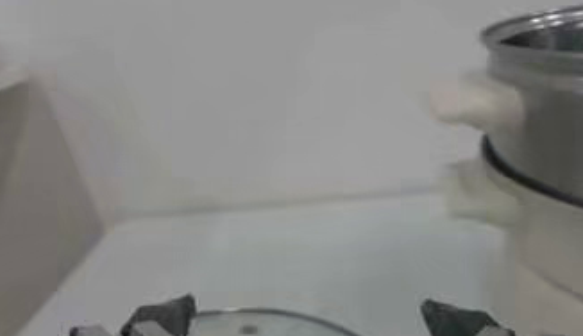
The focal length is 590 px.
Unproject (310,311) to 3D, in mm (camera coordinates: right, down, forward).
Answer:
(16, 119, 486)

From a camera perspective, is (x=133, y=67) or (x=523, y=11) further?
(x=133, y=67)

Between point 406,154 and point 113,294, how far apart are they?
13.92 inches

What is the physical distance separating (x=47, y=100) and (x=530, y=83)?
0.601 m

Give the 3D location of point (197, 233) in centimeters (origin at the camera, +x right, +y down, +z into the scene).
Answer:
(-10.6, 7.4, 66.9)

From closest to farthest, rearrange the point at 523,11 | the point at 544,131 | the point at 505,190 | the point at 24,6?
the point at 544,131 < the point at 505,190 < the point at 523,11 < the point at 24,6

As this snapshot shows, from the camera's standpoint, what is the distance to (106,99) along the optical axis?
0.713 meters

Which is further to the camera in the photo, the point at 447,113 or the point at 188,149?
the point at 188,149

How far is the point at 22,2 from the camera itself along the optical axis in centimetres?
69.7

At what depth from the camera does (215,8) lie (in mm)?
671

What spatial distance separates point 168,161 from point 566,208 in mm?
520

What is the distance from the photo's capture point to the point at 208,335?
46.8 centimetres

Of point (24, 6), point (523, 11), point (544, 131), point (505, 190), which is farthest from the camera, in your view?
point (24, 6)

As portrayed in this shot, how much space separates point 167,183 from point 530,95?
20.26 inches

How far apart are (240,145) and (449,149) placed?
0.243 m

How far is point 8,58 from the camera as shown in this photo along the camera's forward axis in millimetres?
717

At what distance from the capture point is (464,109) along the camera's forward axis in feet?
1.034

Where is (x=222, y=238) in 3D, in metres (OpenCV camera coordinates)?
(-0.075, 0.077, 0.641)

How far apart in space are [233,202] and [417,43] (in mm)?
283

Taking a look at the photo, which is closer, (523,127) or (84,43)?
(523,127)

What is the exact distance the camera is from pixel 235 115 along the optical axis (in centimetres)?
69.7

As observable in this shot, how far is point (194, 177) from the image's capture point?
72.2cm

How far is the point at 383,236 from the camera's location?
0.592 meters
